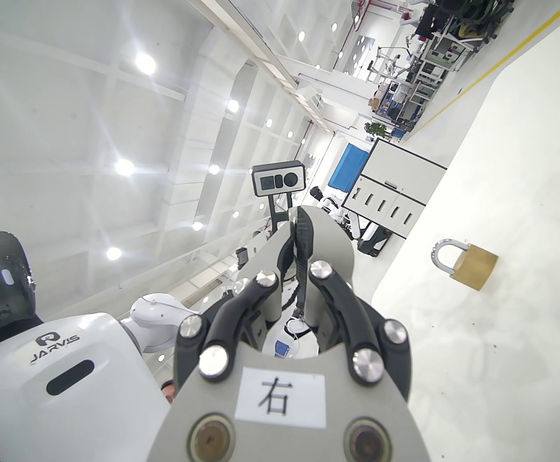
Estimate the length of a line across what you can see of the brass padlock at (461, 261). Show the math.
Physical size ≈ 4.5 cm
Edges: (453, 278), (470, 244)
Size in the image = √((470 - 453)² + (278 - 244)²) = 38 px
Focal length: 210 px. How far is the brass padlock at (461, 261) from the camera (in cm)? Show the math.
Depth = focal length · physical size / size in the image = 210 · 4.5 / 38 = 24.9 cm
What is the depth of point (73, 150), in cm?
289.7
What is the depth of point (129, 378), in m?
0.355
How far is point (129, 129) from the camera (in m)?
3.348
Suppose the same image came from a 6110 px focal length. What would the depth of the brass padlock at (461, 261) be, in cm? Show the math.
Depth = focal length · physical size / size in the image = 6110 · 4.5 / 38 = 723.6 cm
